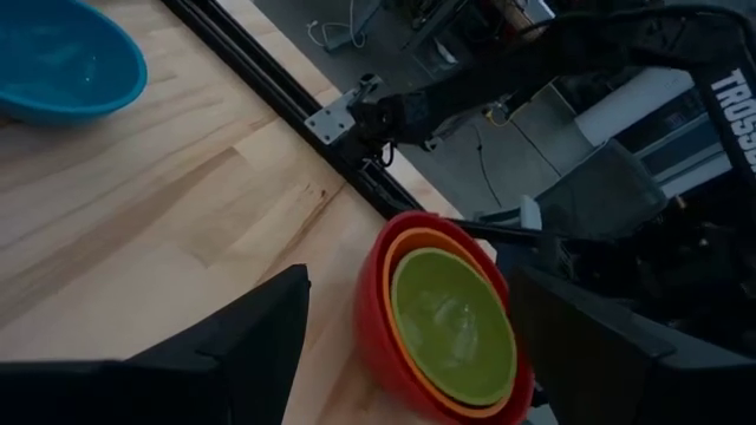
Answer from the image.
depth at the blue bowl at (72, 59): 0.37 meters
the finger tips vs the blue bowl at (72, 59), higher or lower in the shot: lower
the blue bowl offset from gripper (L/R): 0.31 meters left
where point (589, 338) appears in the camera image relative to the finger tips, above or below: below
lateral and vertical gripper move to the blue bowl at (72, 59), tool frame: 0.31 meters left, then 0.07 meters up
